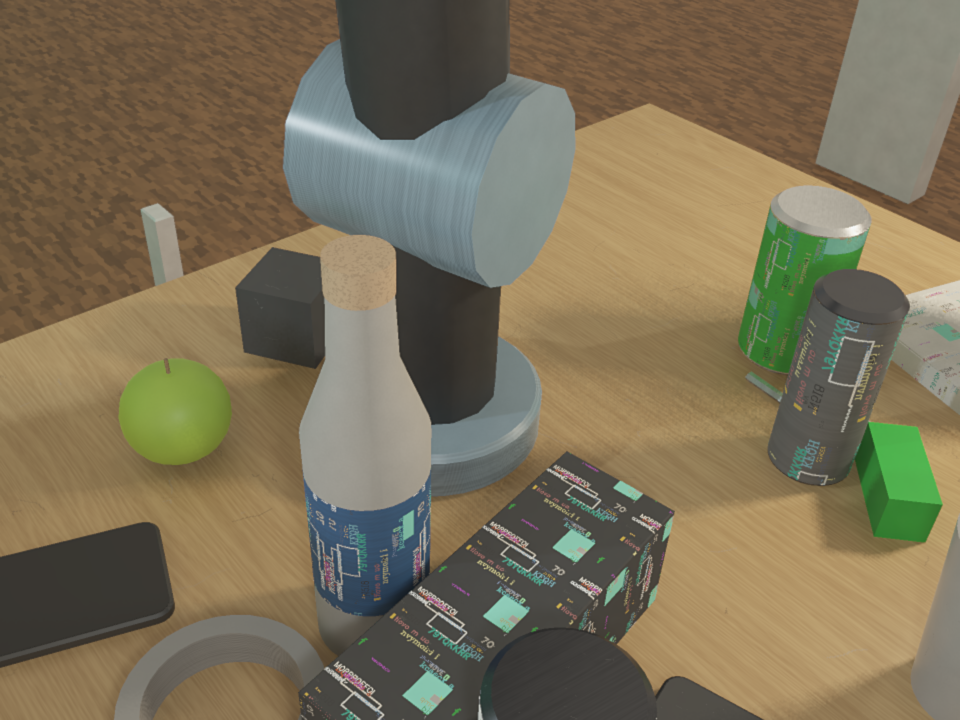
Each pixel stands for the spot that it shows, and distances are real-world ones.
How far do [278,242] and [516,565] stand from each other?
0.449 m

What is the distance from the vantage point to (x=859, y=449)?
2.135ft

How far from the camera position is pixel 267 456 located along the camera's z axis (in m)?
0.641

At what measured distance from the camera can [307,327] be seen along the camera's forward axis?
2.265 feet

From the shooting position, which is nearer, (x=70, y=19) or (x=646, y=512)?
(x=646, y=512)

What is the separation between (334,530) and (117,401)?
28.1cm

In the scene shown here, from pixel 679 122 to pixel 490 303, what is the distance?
0.558 m

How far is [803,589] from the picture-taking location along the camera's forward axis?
22.52 inches

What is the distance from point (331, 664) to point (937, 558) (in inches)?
14.55

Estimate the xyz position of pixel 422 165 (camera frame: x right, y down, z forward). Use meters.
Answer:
(-0.028, -0.095, 0.494)

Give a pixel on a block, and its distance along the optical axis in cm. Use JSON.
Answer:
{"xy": [283, 308], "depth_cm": 68.7}

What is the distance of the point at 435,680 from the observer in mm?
432

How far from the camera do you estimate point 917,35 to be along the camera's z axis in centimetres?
261.7

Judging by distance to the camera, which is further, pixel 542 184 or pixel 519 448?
pixel 519 448

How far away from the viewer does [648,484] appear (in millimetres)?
634

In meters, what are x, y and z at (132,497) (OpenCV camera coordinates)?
(-0.210, 0.083, 0.608)

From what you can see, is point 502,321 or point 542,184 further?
point 502,321

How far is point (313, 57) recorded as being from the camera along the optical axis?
3.503 meters
